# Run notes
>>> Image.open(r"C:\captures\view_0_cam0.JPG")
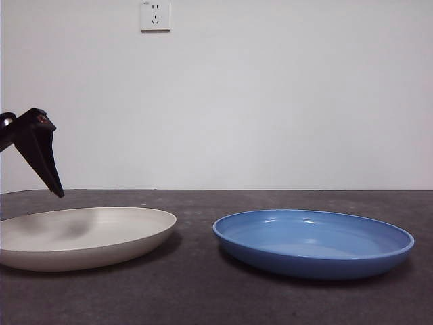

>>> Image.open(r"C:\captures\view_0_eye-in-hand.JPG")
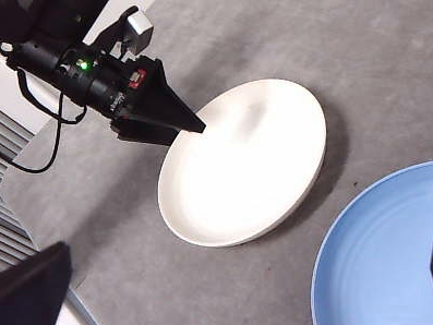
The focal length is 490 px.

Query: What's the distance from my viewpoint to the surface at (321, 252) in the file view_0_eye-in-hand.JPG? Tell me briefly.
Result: Estimated at 38.8 cm.
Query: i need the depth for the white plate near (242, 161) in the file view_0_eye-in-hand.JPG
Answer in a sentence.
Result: Its depth is about 52.4 cm.
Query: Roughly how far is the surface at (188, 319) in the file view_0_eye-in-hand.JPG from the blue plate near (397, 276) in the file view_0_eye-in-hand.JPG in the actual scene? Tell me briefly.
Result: About 20.0 cm.
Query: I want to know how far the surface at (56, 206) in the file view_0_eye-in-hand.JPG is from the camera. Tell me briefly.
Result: Close to 68.3 cm.
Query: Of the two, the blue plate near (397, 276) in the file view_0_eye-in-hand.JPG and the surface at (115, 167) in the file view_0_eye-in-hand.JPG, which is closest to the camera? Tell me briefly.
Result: Closer: the blue plate near (397, 276) in the file view_0_eye-in-hand.JPG
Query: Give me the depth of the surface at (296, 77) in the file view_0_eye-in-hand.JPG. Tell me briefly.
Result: Close to 55.7 cm.
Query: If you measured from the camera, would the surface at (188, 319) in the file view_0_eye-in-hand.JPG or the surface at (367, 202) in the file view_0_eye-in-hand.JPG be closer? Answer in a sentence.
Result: That's the surface at (367, 202) in the file view_0_eye-in-hand.JPG.
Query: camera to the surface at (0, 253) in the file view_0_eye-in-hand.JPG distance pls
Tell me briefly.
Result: 141.0 cm or so.
